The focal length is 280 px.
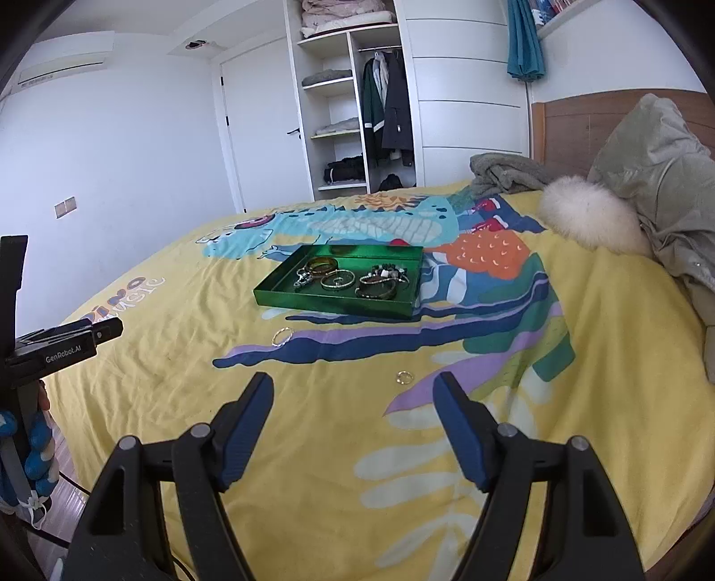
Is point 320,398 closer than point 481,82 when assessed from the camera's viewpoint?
Yes

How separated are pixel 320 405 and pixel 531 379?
24.9 cm

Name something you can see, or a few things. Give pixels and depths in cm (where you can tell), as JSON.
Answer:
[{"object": "small ring", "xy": [404, 378]}, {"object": "white fluffy cushion", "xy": [590, 219]}, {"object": "silver bangle", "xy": [282, 336]}, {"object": "grey-green pillow", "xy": [662, 179]}, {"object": "green tray", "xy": [330, 309], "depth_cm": 46.6}]

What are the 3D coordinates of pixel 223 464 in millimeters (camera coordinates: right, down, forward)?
(-37, 47, 62)

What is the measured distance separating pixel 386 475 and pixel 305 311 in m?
0.321

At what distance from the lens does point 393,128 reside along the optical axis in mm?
1413

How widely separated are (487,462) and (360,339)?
34.2cm

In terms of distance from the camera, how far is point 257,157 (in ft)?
7.322

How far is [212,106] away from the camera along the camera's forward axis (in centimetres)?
194.1

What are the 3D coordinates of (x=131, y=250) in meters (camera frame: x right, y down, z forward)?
(-1.629, -0.367, 1.495)

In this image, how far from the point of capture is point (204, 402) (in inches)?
12.89

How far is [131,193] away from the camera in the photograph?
4.610 ft

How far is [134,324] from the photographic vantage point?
1.672 ft

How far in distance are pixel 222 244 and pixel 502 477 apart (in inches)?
39.57

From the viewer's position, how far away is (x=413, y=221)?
31.15 inches

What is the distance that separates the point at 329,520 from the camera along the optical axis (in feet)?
0.627

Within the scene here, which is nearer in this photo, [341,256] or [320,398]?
[320,398]

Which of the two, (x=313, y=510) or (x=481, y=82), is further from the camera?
(x=481, y=82)
